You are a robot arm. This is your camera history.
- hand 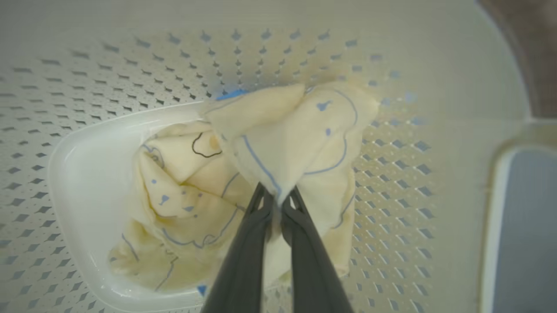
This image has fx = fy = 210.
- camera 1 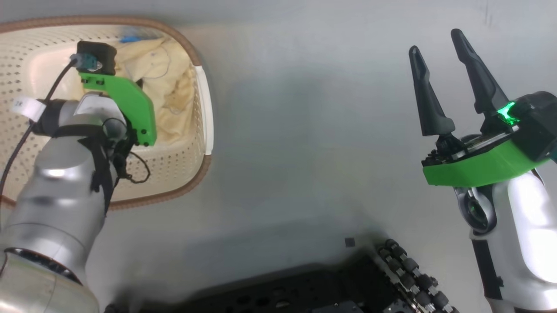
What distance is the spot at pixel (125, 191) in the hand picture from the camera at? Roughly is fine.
8 inches
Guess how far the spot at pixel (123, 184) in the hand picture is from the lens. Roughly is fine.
8 inches
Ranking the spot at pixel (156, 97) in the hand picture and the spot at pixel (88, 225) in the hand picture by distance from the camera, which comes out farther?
The spot at pixel (88, 225) in the hand picture
